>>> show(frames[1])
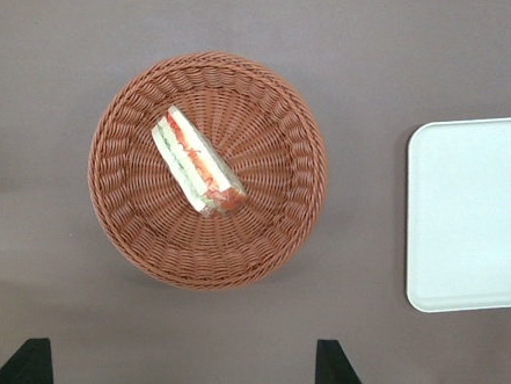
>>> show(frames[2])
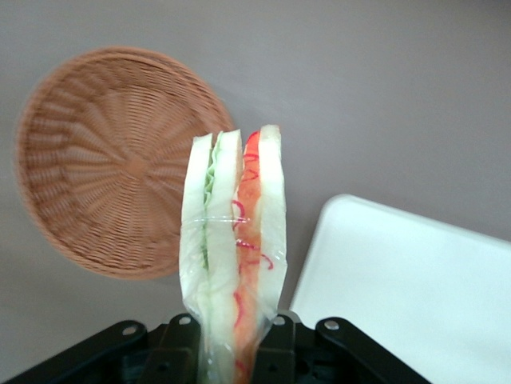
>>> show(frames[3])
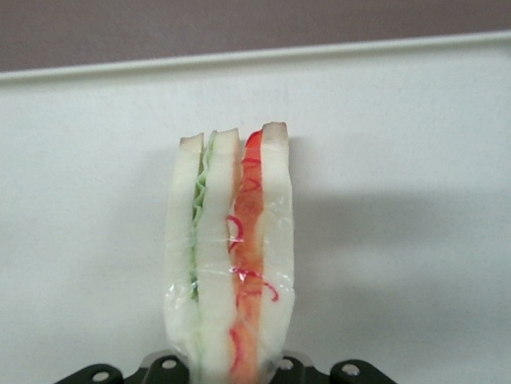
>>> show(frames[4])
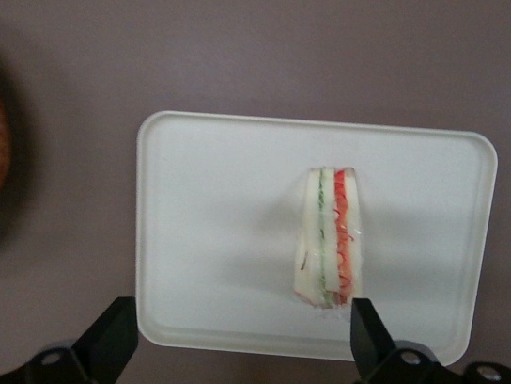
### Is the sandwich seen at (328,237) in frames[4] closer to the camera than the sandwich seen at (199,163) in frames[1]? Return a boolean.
true

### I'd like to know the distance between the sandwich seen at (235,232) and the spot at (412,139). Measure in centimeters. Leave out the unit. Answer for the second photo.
38

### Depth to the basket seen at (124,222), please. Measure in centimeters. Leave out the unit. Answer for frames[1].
57

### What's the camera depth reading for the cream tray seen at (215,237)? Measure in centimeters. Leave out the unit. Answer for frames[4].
41

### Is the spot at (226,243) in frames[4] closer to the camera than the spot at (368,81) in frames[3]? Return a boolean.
false

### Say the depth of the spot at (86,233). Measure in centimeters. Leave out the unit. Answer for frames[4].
42

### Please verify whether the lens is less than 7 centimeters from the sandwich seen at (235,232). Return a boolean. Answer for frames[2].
false

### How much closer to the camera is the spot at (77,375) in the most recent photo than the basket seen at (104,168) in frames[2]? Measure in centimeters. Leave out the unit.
33

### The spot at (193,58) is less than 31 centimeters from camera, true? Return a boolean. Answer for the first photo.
false

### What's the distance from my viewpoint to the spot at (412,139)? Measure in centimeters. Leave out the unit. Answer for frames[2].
43

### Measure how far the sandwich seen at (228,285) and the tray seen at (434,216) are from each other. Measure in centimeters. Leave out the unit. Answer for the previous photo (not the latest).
14

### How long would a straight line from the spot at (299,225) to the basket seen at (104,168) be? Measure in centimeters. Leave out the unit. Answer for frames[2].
29

